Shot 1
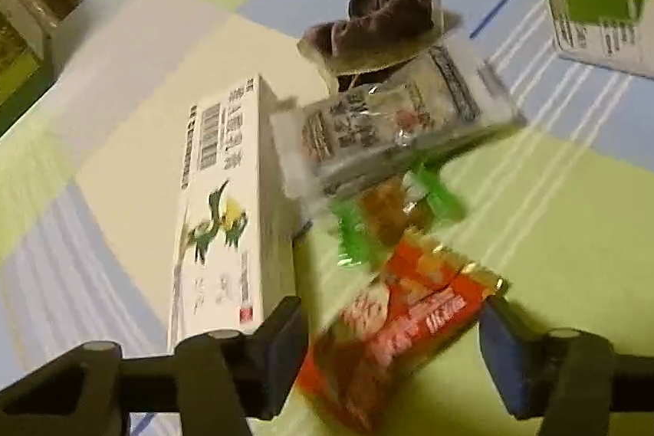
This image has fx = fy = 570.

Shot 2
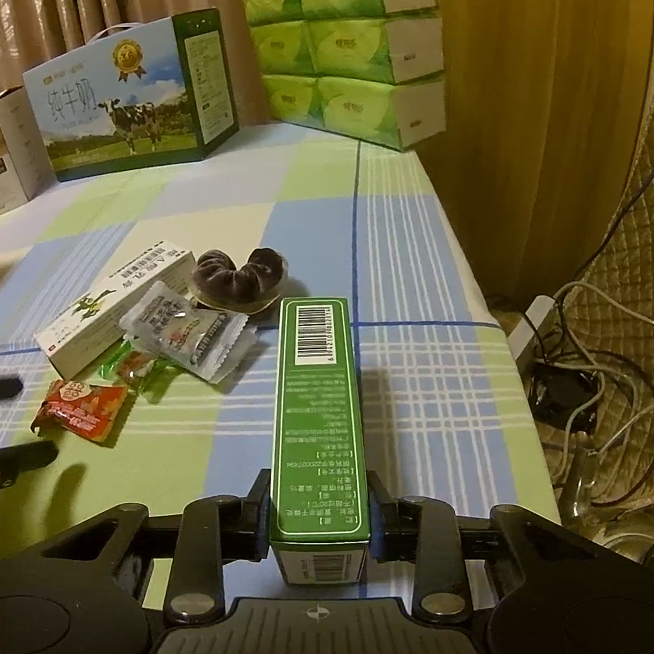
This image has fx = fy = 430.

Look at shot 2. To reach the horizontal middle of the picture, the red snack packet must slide right.
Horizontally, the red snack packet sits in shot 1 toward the right.
